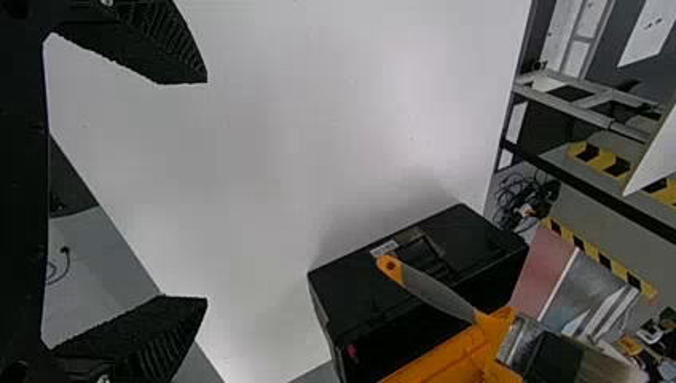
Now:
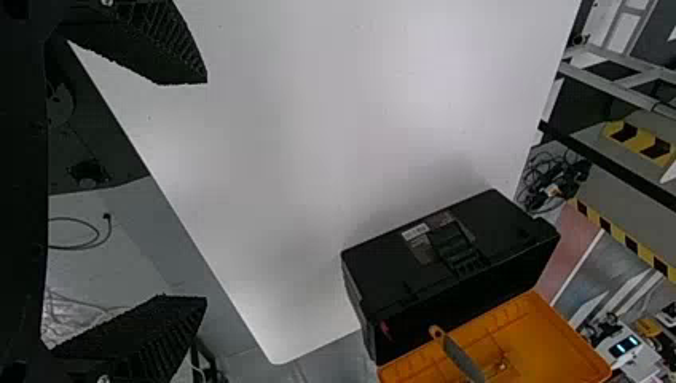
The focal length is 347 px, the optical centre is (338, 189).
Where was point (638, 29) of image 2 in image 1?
[589, 55]
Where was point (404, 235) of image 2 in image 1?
[372, 252]
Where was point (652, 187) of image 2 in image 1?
[616, 201]
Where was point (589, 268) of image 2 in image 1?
[566, 288]
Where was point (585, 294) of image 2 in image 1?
[566, 316]
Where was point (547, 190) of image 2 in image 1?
[521, 210]
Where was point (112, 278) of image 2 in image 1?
[70, 318]
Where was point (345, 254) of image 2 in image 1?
[311, 275]
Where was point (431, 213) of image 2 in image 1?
[400, 229]
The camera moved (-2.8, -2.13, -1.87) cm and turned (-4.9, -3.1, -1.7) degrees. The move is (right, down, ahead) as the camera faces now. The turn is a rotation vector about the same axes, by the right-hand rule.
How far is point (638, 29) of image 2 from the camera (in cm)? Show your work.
Same point in image 1: (589, 55)
Lens distortion: small
Corrected for the turn = (589, 55) rotated by (4.9, 3.1, 1.7) degrees = (634, 21)
Shift in y = 21 − 29 = -8 px, too small to triangulate
Depth by eye ≈ 137.5 cm
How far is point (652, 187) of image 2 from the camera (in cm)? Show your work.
Same point in image 1: (616, 201)
Lens distortion: small
Corrected for the turn = (616, 201) rotated by (4.9, 3.1, 1.7) degrees = (648, 180)
Shift in y = 180 − 187 = -7 px, too small to triangulate
Depth by eye ≈ 135.3 cm
